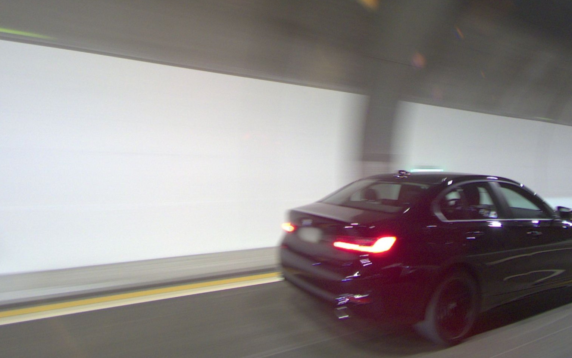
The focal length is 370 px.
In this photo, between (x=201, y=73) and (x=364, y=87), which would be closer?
(x=201, y=73)

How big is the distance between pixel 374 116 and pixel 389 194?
524 cm

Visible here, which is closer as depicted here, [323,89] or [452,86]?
[323,89]

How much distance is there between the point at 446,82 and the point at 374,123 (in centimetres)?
225

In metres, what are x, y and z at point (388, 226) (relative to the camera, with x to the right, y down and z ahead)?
(0.88, 0.39, 3.10)

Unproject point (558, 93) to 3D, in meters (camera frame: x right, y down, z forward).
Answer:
(8.51, -2.53, 11.08)

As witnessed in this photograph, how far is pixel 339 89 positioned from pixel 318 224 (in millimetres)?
5254

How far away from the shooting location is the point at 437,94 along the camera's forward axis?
29.0ft

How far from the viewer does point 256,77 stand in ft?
21.9

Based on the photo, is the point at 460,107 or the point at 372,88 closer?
the point at 372,88

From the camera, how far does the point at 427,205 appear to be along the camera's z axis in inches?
126

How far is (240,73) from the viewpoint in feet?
21.3

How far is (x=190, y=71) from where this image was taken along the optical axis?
20.0ft

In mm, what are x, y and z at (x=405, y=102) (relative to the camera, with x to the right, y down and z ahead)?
(2811, -1714, 8452)

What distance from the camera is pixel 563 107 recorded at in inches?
454

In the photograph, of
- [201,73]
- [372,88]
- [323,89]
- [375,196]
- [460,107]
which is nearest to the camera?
[375,196]

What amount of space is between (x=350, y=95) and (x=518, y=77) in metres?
5.58

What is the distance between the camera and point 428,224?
3.12 meters

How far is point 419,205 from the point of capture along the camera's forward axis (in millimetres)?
3165

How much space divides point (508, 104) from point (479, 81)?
1725mm

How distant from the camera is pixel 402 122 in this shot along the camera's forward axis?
861 centimetres

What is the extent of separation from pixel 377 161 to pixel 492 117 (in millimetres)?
4284

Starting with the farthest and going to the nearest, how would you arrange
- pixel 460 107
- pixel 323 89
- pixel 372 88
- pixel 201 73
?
1. pixel 460 107
2. pixel 372 88
3. pixel 323 89
4. pixel 201 73
